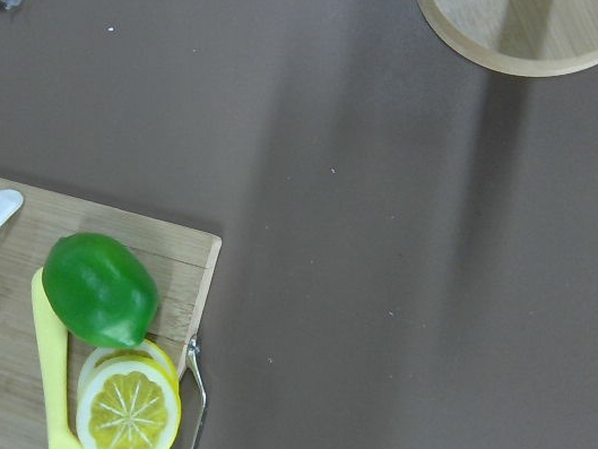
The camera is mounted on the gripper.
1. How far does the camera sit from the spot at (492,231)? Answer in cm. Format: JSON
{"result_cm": 30.8}
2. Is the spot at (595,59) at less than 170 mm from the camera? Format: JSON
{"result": false}
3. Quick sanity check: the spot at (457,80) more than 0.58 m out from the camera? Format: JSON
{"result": false}
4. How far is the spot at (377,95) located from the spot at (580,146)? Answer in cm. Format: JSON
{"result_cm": 12.2}
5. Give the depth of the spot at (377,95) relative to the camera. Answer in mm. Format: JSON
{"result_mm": 325}
